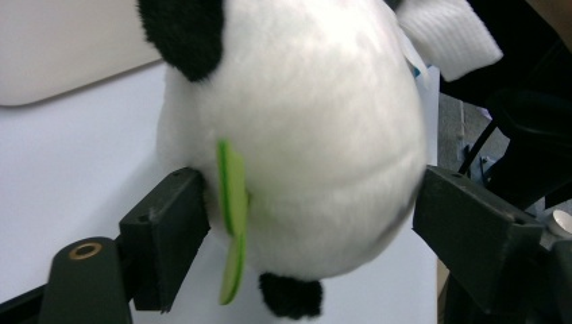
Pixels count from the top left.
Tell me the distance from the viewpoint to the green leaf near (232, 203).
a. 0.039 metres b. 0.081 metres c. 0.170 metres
b. 0.081 metres
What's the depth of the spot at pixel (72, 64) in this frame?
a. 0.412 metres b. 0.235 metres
b. 0.235 metres
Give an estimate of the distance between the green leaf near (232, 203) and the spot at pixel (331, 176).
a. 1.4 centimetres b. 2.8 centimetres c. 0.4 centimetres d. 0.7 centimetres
b. 2.8 centimetres
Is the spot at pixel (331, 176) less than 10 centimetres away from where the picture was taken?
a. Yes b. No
a. Yes
